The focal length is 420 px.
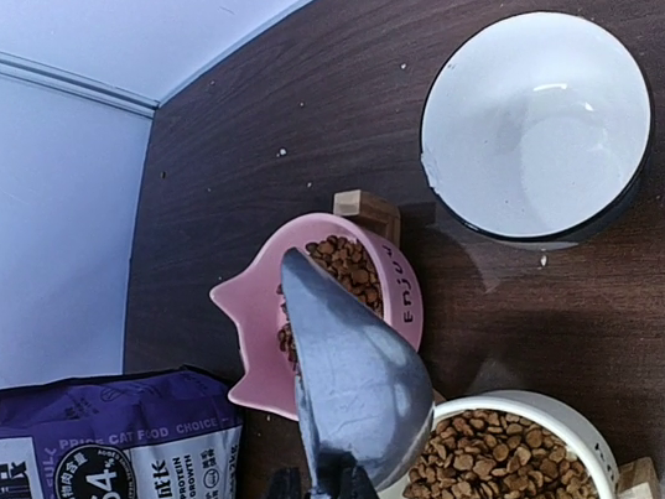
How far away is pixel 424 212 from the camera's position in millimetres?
267

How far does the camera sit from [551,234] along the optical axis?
0.152 m

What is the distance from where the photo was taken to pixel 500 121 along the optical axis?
0.213 metres

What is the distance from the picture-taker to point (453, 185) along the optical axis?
19.6 cm

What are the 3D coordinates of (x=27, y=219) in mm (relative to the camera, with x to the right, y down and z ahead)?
(-465, -49, 525)

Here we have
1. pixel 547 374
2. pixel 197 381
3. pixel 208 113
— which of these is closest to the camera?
pixel 547 374

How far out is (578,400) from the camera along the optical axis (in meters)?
0.181

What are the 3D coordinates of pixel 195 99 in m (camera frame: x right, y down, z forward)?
(-0.189, -0.210, 0.539)

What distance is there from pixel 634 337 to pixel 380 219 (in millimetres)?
163

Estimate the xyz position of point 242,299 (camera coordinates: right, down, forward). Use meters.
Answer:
(-0.063, 0.035, 0.288)

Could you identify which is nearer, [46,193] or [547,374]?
[547,374]

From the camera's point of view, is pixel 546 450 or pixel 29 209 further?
pixel 29 209

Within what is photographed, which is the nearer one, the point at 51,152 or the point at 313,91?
the point at 313,91

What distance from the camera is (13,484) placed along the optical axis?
0.169 m

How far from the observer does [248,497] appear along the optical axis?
1.097 ft

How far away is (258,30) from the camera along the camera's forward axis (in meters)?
0.456

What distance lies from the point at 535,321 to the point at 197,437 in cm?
25.0

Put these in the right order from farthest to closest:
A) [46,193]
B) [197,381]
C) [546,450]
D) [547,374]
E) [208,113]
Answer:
[46,193] → [208,113] → [197,381] → [547,374] → [546,450]

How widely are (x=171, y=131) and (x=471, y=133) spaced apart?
492mm

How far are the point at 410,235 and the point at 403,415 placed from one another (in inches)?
7.36

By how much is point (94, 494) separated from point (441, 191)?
0.271m

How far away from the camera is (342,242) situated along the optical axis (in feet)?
0.899

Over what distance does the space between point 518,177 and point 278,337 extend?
0.640 ft
